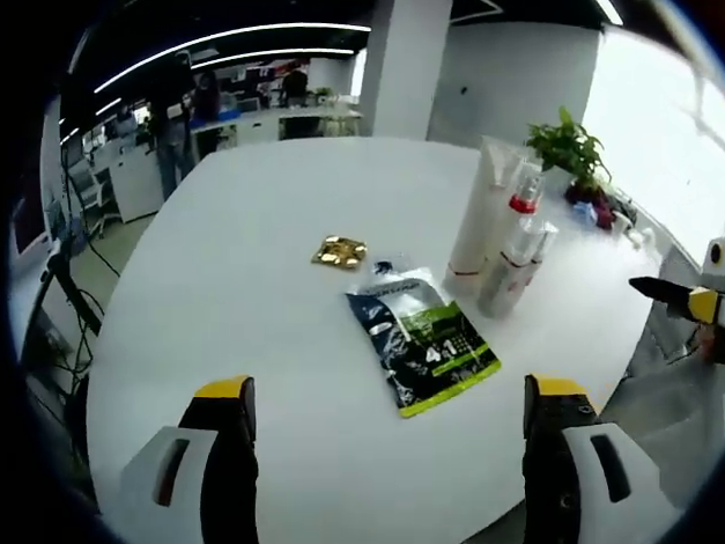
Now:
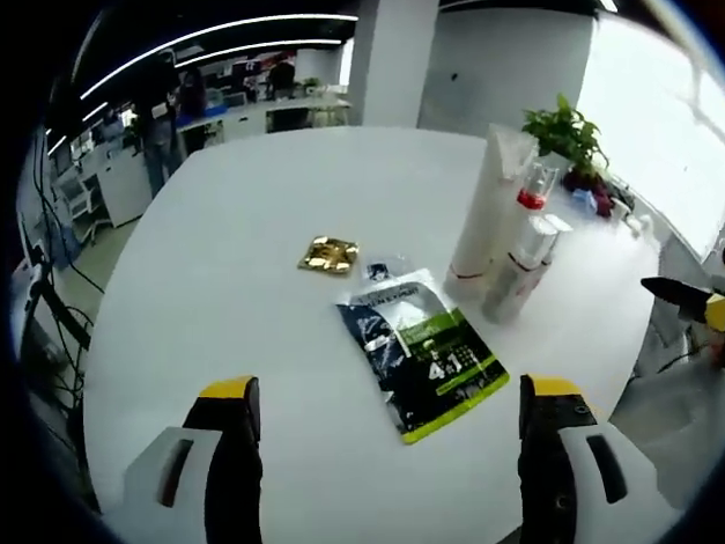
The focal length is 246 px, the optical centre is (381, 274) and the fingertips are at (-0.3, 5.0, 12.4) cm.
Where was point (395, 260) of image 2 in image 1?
[398, 258]
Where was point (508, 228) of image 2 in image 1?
[500, 230]
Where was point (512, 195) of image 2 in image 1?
[504, 200]
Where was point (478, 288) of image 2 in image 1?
[474, 285]
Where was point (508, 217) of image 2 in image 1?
[500, 220]
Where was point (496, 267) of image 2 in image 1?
[490, 266]
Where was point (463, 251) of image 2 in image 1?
[459, 250]
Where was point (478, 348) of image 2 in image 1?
[472, 338]
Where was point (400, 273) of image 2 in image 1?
[403, 270]
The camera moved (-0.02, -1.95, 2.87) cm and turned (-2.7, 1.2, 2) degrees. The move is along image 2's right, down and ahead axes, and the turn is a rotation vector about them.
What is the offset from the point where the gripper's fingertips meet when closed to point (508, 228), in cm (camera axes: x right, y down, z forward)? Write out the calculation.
Same point in image 1: (500, 230)
Lens distortion: too large to triangulate
Depth ≈ 21.7 cm
Right of the camera ≈ 12.5 cm
Down from the camera ≈ -4.6 cm
Offset = (right, down, depth) − fingertips = (12.5, -4.6, 21.7) − (-0.3, 5.0, 12.4) = (12.8, -9.6, 9.3) cm
Is that point where the fingertips would close? no
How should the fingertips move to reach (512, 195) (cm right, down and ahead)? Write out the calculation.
Same point in image 1: (504, 200)
Lens distortion: too large to triangulate
Depth ≈ 18.9 cm
Right of the camera ≈ 11.7 cm
Down from the camera ≈ -7.1 cm
Offset = (right, down, depth) − fingertips = (11.7, -7.1, 18.9) − (-0.3, 5.0, 12.4) = (12.0, -12.1, 6.5) cm
Is that point where the fingertips would close? no
